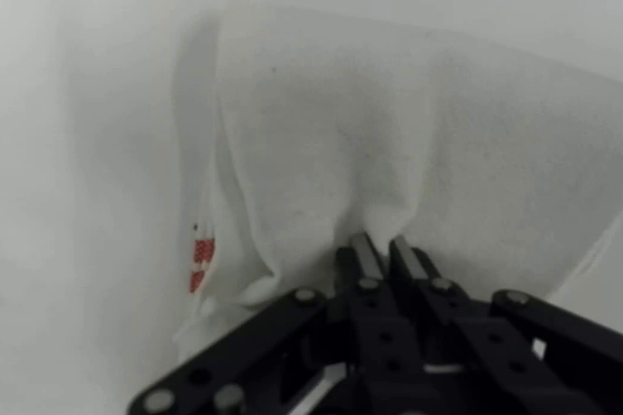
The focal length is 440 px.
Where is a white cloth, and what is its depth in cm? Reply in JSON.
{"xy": [418, 132], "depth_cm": 15.2}
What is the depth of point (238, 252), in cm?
16.4
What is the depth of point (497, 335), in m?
0.10
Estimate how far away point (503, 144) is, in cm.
15.2
